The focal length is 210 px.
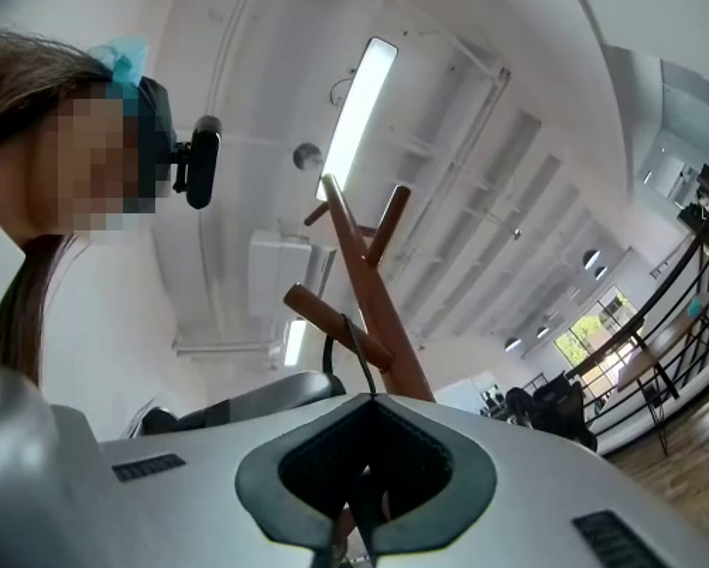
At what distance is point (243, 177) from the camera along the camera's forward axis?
5.369 feet

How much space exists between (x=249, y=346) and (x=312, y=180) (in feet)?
7.298

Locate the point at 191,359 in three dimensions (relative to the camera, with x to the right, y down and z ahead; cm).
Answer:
(-237.1, 106.1, 264.8)

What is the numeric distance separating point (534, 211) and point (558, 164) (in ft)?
2.920

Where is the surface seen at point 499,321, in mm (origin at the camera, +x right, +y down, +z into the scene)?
(3838, 1008, 4871)

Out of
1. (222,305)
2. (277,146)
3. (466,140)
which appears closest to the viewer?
(277,146)

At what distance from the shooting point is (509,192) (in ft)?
8.330

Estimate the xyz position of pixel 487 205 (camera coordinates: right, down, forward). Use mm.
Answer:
(1892, -1149, 2610)

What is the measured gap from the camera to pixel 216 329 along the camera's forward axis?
2592 millimetres

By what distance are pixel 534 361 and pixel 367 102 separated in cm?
685.7

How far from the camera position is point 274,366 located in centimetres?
309.4

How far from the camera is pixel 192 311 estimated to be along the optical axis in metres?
2.248

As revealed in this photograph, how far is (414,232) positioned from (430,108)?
1.414 meters

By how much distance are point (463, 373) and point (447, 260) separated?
2.888m

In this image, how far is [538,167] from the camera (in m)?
2.310

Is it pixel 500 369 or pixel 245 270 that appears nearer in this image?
pixel 245 270

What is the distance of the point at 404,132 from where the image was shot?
1776mm

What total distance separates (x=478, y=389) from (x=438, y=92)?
553.0 cm

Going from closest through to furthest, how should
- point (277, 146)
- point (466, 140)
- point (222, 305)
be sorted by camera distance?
point (277, 146)
point (466, 140)
point (222, 305)

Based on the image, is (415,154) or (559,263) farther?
(559,263)

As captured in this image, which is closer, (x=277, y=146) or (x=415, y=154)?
(x=277, y=146)

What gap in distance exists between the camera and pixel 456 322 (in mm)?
4591

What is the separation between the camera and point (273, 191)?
1805 millimetres
